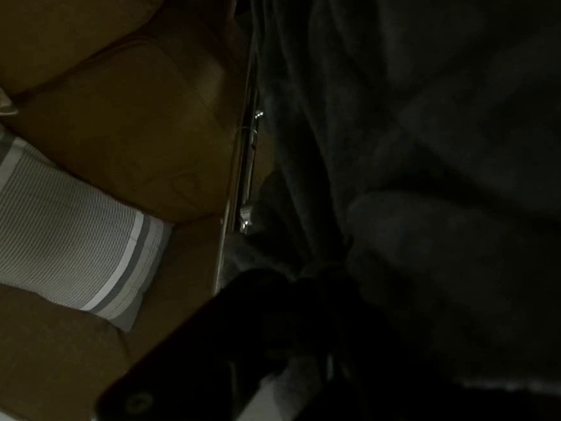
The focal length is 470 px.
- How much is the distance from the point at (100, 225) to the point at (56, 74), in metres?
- 0.387 m
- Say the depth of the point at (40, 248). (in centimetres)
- 103.6 cm
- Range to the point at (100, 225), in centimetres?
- 111.1 cm
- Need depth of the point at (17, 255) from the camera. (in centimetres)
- 101.5 cm
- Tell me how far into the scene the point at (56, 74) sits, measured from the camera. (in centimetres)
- 83.9 cm
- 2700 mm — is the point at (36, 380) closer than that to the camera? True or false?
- True
